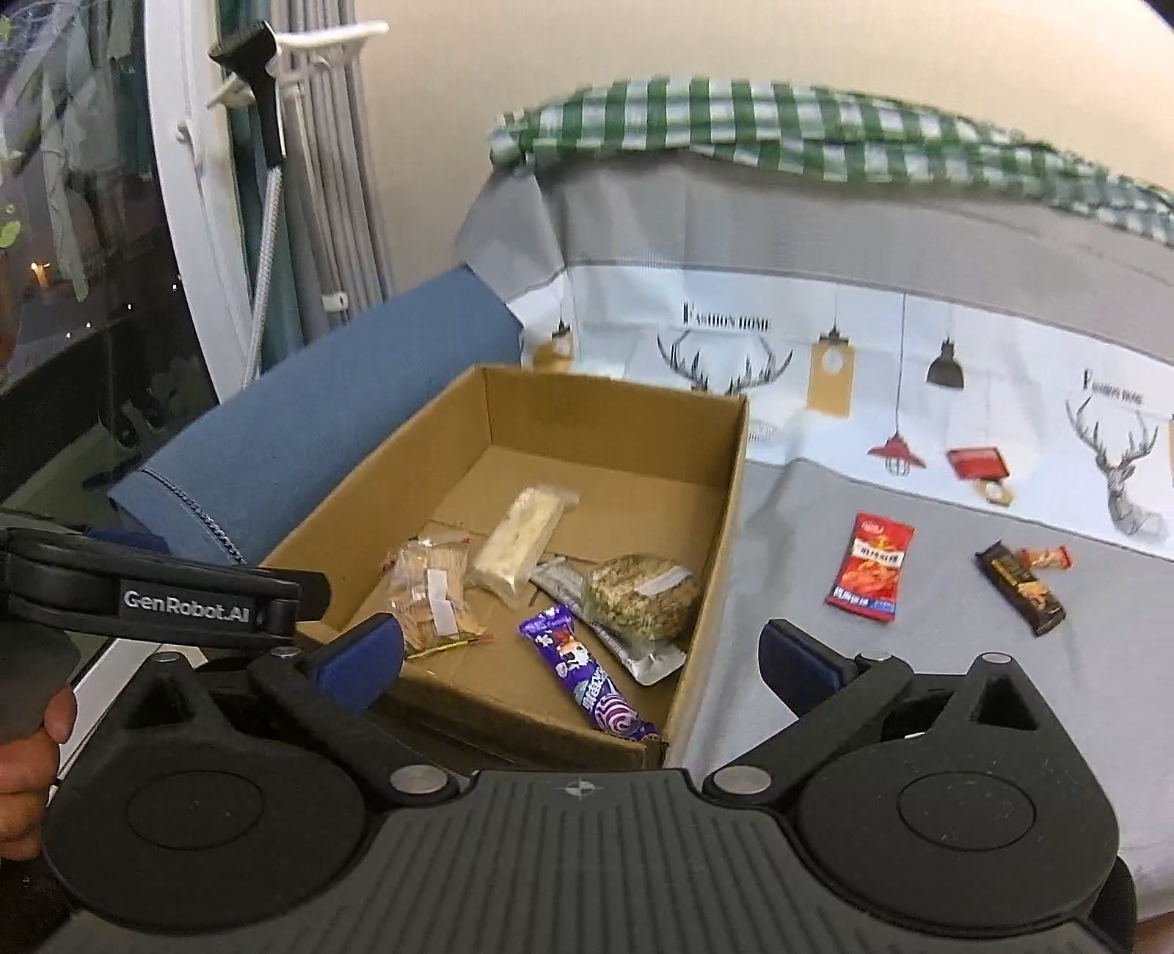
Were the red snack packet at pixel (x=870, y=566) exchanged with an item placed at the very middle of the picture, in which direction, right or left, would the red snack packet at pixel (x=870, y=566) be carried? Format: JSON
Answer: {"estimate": "left"}
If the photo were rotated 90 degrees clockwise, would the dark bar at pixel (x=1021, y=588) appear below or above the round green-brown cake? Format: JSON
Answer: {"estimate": "below"}
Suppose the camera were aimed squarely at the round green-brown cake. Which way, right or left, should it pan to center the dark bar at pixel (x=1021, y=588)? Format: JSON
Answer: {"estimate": "right"}
